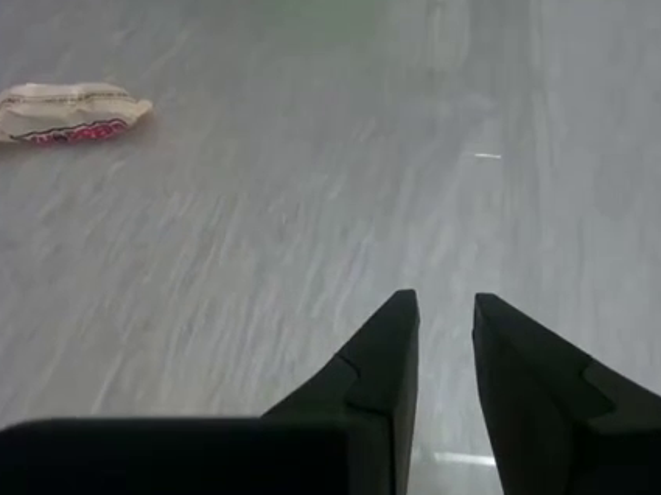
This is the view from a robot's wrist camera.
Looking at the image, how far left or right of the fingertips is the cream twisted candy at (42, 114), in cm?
17.9 cm to the left, more or less.

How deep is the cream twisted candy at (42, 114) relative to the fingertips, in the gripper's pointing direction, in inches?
That'd be 5.5 in.

